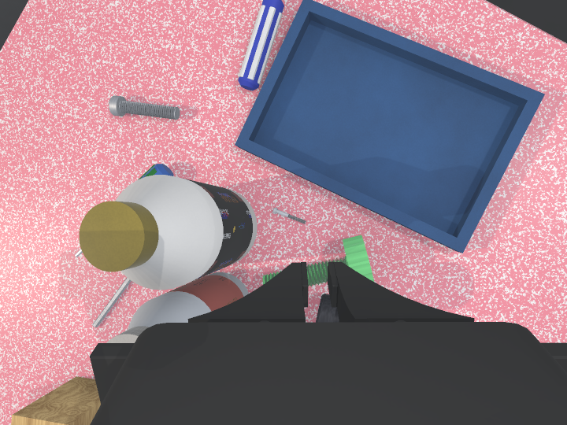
The screwdriver at [261, 44] is how far from the camera? In centimeters, please. Roughly is fine. Digits only.

29

How far into the scene is the bottle at [168, 231], counting from the camera? In centimeters, please. Roughly is fine. Digits only.

19

Tell me the distance from the camera to the surface at [361, 18]. In centimeters, please. Roughly is fine. Digits only.

30

